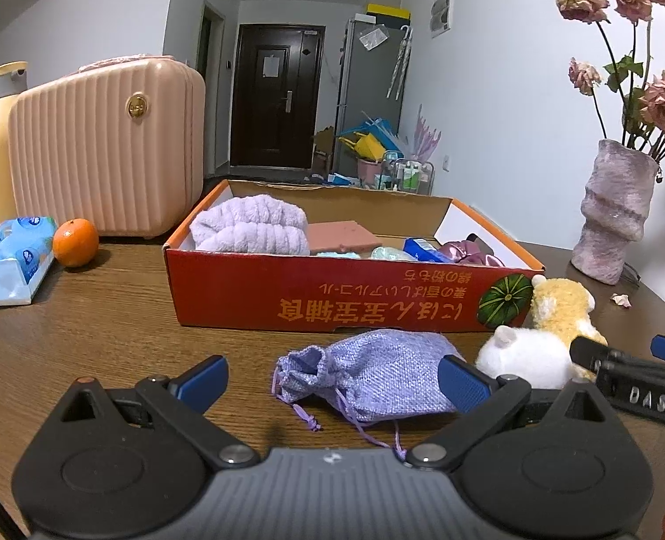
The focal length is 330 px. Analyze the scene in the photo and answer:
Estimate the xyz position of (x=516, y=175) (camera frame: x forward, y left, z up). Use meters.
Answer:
(1.066, -0.689, 0.358)

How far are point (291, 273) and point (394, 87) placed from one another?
289.7 cm

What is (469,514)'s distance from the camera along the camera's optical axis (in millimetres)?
40

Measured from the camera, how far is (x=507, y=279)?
0.855 ft

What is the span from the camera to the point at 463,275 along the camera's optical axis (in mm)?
253

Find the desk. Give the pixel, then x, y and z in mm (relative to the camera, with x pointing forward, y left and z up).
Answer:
(116,336), at (229, 182, -54)

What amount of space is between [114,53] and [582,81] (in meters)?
2.982

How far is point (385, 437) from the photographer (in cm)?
18.2

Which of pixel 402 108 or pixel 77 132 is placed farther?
pixel 402 108

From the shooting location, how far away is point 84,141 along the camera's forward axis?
0.303 m

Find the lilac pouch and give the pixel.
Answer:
[380,375]

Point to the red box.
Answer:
(336,300)

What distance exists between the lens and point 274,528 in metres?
0.039

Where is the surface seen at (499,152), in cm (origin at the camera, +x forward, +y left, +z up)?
(118.2, -68.9, 49.1)

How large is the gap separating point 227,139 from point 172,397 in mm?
4761

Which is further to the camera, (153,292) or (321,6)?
(321,6)

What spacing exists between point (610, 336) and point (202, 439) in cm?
44.4

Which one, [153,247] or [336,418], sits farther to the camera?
[153,247]

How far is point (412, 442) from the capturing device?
0.179 meters

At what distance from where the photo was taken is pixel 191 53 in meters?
2.437
